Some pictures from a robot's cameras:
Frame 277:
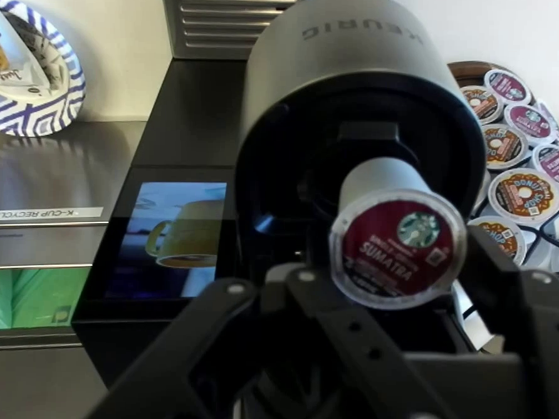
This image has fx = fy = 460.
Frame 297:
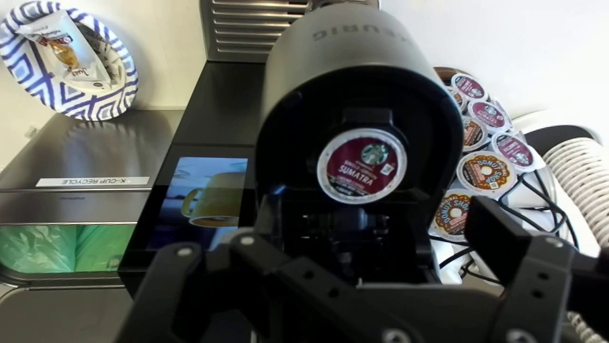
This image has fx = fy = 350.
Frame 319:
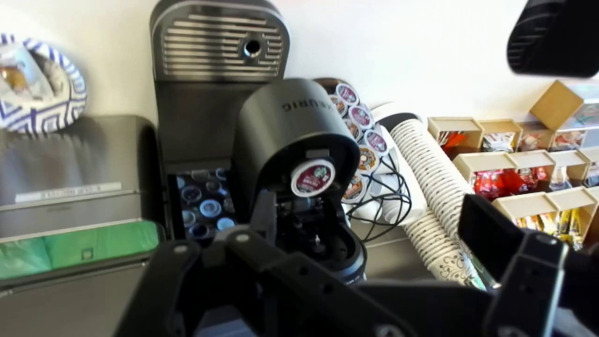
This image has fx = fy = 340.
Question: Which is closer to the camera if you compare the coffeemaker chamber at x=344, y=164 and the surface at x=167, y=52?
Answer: For the coffeemaker chamber at x=344, y=164 versus the surface at x=167, y=52, closer to the camera is the coffeemaker chamber at x=344, y=164.

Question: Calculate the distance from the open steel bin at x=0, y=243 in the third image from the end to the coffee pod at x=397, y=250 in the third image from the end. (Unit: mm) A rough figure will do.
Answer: distance from the open steel bin at x=0, y=243 in the third image from the end to the coffee pod at x=397, y=250 in the third image from the end is roughly 367 mm

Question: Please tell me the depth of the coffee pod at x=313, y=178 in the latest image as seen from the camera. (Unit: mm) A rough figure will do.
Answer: Seen from the camera, the coffee pod at x=313, y=178 in the latest image lies at a depth of 364 mm.

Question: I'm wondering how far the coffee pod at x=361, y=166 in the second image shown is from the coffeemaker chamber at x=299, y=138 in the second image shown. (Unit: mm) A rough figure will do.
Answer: In the real scene, the coffeemaker chamber at x=299, y=138 in the second image shown and the coffee pod at x=361, y=166 in the second image shown are separated by 38 mm, point to point.

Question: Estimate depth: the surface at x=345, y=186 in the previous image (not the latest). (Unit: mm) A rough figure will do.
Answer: The surface at x=345, y=186 in the previous image (not the latest) has a depth from the camera of 206 mm.

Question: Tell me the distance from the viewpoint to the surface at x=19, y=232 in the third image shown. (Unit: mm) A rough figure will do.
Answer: The surface at x=19, y=232 in the third image shown sits 407 mm from the camera.

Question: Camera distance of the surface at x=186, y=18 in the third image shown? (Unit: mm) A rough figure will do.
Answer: The depth of the surface at x=186, y=18 in the third image shown is 453 mm.

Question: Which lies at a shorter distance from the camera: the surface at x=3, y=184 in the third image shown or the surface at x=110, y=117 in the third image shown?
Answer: Between the surface at x=3, y=184 in the third image shown and the surface at x=110, y=117 in the third image shown, the one more in the foreground is the surface at x=3, y=184 in the third image shown.

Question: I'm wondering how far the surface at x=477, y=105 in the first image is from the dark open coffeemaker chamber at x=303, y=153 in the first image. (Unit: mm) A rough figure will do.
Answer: Going straight from the dark open coffeemaker chamber at x=303, y=153 in the first image to the surface at x=477, y=105 in the first image covers 279 mm.

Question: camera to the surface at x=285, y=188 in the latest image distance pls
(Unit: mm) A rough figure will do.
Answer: The distance between the camera and the surface at x=285, y=188 in the latest image comes out to 380 mm.

